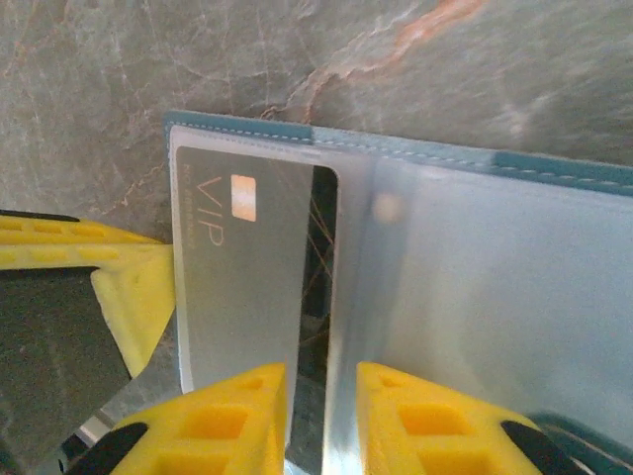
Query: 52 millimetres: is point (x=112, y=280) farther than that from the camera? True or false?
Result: True
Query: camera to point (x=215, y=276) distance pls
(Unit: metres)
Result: Approximately 0.110 metres
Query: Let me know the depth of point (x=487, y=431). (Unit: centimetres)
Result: Approximately 6.1 centimetres
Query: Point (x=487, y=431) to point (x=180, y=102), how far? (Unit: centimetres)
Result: Approximately 12.2 centimetres
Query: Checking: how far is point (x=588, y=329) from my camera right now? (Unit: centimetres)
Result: Approximately 6.8 centimetres
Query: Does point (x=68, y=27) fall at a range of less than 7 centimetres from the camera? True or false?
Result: False
